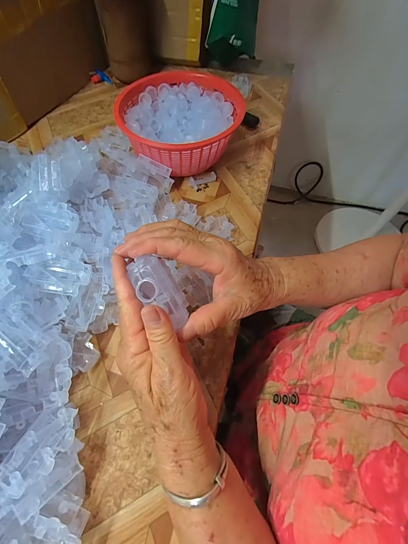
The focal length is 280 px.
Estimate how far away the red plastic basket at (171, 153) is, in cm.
43.6
